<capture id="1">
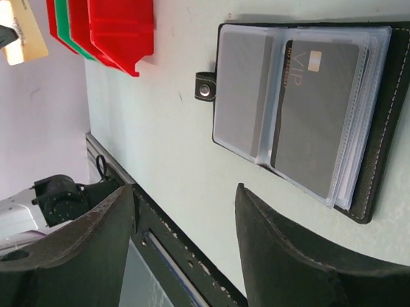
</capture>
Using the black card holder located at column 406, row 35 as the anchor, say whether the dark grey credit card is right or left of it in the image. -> left
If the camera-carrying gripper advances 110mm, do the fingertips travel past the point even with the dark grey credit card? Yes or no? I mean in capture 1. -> yes
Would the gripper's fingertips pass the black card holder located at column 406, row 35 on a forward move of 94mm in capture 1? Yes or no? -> yes
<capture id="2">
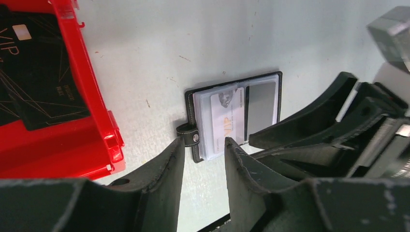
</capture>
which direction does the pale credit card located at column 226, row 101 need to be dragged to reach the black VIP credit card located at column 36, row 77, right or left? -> left
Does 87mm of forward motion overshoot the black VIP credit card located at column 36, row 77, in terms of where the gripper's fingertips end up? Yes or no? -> yes
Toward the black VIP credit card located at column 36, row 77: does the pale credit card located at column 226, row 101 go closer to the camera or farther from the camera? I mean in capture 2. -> closer
